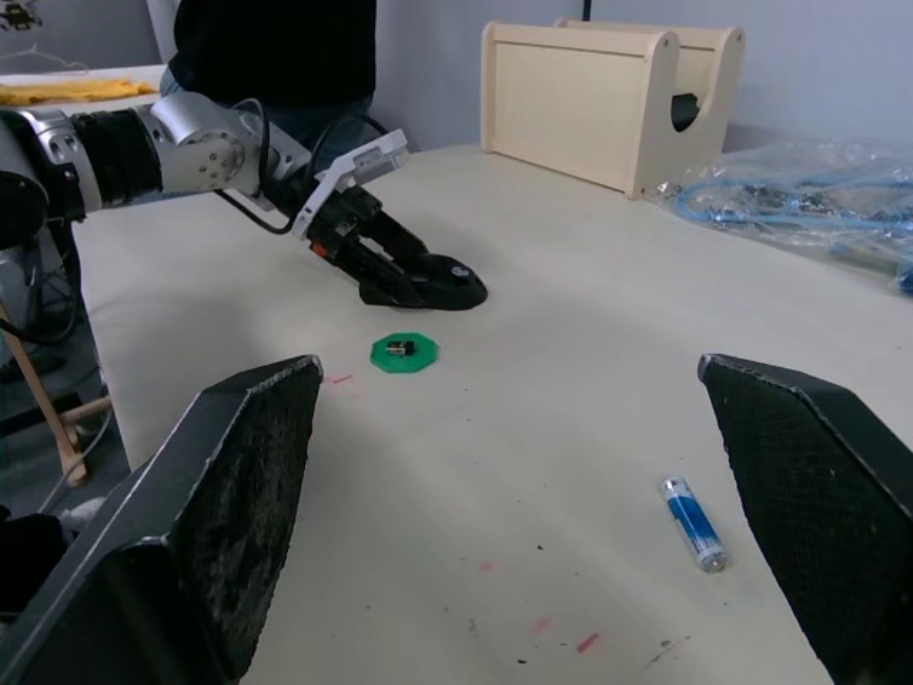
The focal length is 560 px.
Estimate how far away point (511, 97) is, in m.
0.80
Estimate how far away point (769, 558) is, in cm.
8.1
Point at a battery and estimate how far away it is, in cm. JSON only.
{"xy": [711, 557], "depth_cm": 23.8}
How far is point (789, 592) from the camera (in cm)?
7.6
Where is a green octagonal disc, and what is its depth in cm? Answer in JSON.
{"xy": [422, 357], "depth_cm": 38.1}
